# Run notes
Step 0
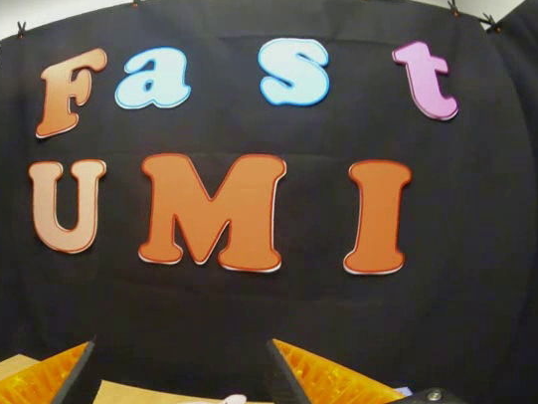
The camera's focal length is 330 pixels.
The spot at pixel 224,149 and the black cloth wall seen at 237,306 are 47.9 centimetres apart.
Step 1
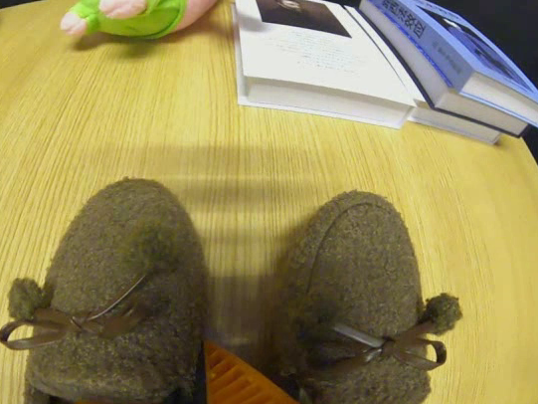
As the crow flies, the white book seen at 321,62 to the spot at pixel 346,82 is 3.5 centimetres.
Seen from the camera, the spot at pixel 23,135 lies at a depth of 22.1 centimetres.
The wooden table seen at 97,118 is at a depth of 24.6 centimetres.
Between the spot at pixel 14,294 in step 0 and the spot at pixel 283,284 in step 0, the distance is 92.6 centimetres.
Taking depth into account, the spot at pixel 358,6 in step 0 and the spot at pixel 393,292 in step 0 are 99.0 centimetres apart.
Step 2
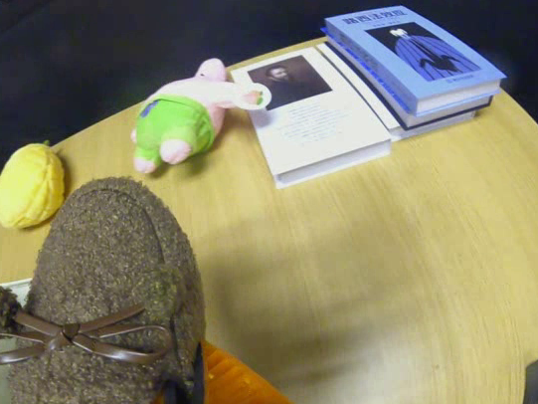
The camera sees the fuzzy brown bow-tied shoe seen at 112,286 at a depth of 11.5 centimetres.
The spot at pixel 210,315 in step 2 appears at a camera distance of 36.9 centimetres.
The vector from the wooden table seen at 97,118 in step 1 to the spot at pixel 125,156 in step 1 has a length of 5.9 centimetres.
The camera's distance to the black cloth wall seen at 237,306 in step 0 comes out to 82.3 centimetres.
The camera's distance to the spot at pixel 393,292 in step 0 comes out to 81.7 centimetres.
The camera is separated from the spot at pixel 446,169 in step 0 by 83.4 centimetres.
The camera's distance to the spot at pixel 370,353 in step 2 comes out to 31.1 centimetres.
